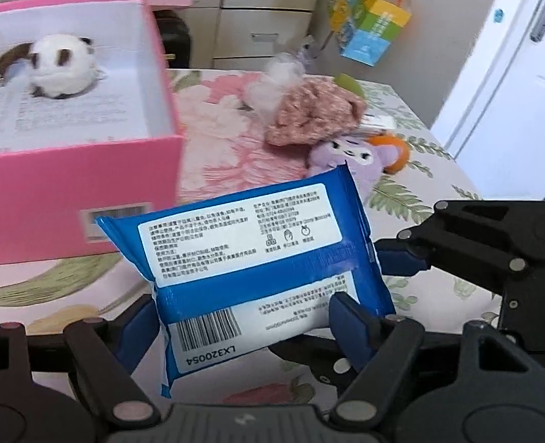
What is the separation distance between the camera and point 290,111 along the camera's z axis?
31.4 cm

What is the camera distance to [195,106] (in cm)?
34.6

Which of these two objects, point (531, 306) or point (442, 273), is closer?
point (531, 306)

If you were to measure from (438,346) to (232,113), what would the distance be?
1.014ft

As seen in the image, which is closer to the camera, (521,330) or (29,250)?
(521,330)

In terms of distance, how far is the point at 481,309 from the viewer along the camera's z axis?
275mm

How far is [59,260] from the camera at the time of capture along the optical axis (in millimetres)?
210

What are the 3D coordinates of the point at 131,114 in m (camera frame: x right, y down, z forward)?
(-0.124, -0.094, 0.311)

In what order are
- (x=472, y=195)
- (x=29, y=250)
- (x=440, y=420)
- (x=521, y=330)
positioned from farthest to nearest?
(x=472, y=195) → (x=29, y=250) → (x=521, y=330) → (x=440, y=420)

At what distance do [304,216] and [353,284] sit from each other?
38mm

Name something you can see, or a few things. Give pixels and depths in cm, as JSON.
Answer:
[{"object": "flowery table", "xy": [238, 163], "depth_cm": 31.0}, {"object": "open pink cardboard box", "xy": [44, 199], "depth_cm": 16.5}]

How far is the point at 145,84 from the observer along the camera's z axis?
0.300 meters

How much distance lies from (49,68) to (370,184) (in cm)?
29.2

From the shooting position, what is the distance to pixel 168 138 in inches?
6.69

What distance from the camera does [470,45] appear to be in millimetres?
564

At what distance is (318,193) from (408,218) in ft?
0.569

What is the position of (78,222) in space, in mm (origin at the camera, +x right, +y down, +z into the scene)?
(-104, 1, 188)

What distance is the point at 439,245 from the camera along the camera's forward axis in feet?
0.618
